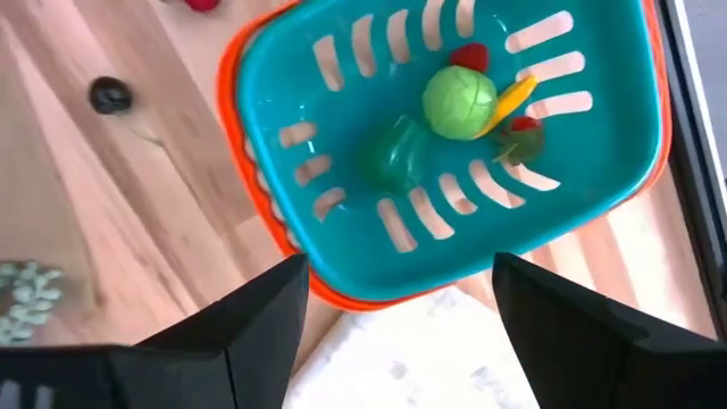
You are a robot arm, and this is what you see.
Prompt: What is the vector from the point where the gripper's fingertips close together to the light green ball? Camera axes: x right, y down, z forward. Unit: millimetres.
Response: [49, -87, 135]

